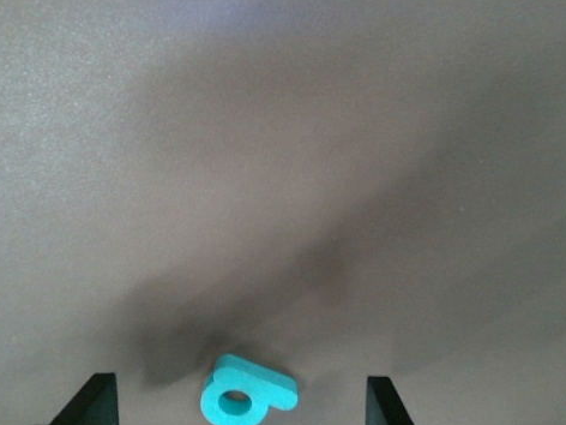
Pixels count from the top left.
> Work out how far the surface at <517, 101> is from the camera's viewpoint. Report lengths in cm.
From the lens, the surface at <517, 101> is about 15.0 cm away.
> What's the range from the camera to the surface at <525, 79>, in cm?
The surface at <525, 79> sits 14.8 cm from the camera.
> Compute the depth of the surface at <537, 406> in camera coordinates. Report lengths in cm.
The surface at <537, 406> is at a depth of 18.1 cm.
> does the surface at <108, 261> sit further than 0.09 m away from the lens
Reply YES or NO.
YES
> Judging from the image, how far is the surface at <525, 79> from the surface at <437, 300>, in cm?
Between the surface at <525, 79> and the surface at <437, 300>, the distance is 7.9 cm.
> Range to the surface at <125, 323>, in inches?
Along the camera's viewing axis, the surface at <125, 323> is 6.3 in out.
